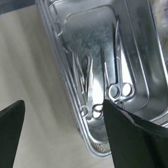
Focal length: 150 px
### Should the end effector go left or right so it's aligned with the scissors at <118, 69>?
Right.

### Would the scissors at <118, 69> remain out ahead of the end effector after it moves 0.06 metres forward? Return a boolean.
True

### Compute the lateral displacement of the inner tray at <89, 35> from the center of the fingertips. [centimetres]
4.5 centimetres to the right.

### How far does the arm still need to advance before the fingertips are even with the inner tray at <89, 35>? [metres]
Approximately 0.151 metres.

